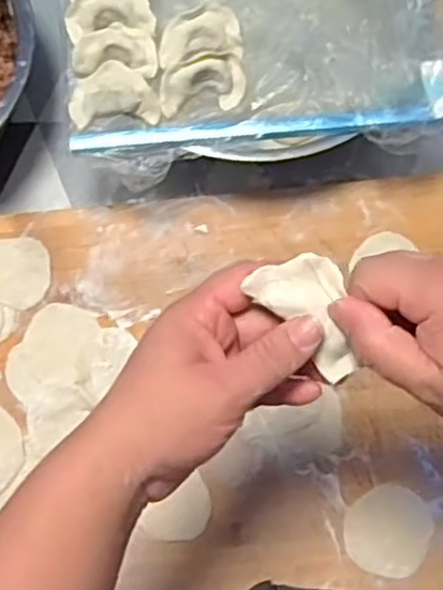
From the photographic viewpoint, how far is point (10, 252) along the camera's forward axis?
0.60 m

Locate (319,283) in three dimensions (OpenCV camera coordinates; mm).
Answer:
(47, -6, 329)

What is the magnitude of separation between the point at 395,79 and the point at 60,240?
31.1 cm

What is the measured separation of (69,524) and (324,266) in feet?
0.52

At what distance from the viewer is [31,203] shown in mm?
625

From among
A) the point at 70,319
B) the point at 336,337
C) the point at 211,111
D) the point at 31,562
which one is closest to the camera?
the point at 31,562

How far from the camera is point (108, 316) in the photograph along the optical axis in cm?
58.9

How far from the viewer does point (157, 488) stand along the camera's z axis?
320 mm

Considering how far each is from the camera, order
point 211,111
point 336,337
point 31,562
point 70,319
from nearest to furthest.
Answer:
point 31,562 < point 336,337 < point 211,111 < point 70,319

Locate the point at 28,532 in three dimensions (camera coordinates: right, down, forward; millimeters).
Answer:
(-80, 98, 290)

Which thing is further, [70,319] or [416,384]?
[70,319]

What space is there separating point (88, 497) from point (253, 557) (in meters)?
0.30

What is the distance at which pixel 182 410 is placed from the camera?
0.30 meters

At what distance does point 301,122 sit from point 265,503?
1.002 feet

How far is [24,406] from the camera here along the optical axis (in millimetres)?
570

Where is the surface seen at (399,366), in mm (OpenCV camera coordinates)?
(77, 31, 300)

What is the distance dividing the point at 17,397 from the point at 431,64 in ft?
1.40

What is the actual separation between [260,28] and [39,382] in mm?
345

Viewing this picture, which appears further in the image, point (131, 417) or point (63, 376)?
point (63, 376)

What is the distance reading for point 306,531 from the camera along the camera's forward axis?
0.56 meters

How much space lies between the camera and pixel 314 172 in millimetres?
642

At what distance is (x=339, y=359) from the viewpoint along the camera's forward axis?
0.33m

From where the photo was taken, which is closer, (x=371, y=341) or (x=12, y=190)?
(x=371, y=341)
